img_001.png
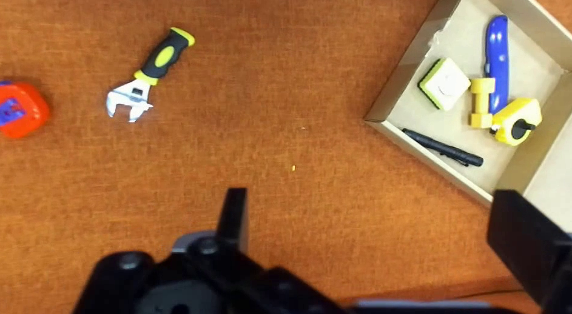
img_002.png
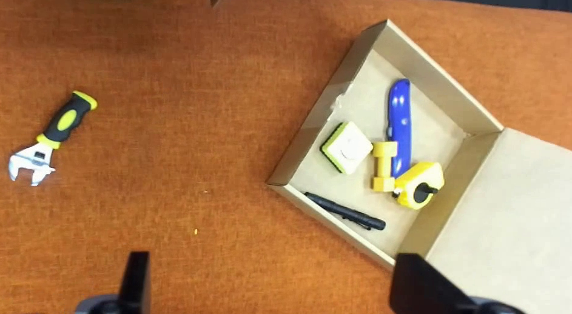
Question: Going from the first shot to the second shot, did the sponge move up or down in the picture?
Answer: down

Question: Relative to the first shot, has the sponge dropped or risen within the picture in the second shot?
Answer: dropped

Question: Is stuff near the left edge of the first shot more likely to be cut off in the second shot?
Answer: yes

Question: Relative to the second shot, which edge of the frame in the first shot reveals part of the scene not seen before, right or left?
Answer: left

